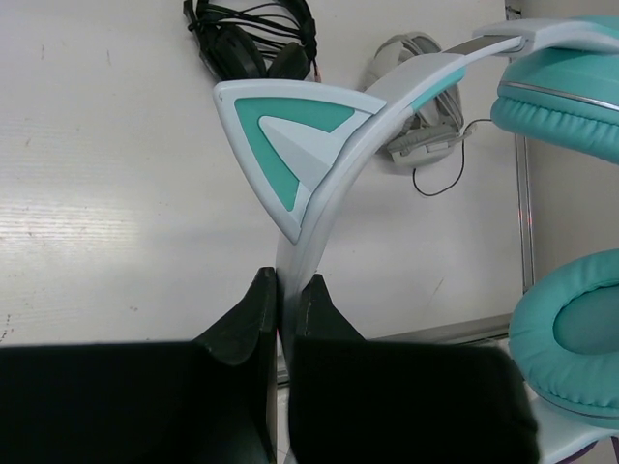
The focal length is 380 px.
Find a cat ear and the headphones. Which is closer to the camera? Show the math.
Cat ear: pixel (288, 128), depth ≈ 11.2 cm
Headphones: pixel (235, 53), depth ≈ 44.1 cm
Comparison: 11.2 < 44.1
Closer to the camera: cat ear
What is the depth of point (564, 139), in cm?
15.7
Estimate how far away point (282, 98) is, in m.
0.110
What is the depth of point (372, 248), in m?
0.597
